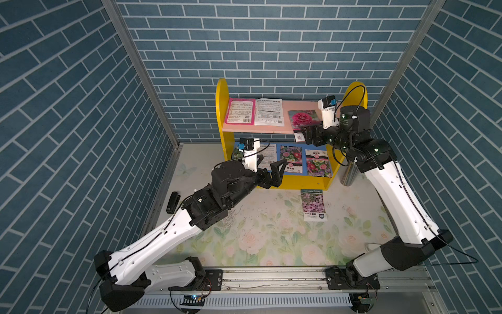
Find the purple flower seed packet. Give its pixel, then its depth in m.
(314, 209), 0.941 m
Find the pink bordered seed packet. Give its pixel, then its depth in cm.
(240, 111), 77.0 cm
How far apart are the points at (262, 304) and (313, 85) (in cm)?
97.7
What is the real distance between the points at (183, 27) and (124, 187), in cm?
69.2
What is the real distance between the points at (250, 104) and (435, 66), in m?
0.729
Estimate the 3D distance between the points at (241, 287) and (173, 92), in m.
0.963
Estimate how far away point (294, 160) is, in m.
0.961
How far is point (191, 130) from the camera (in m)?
1.193
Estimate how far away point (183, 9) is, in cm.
73.3
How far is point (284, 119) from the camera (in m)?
0.749
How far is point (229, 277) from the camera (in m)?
0.766
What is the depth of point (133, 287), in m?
0.420
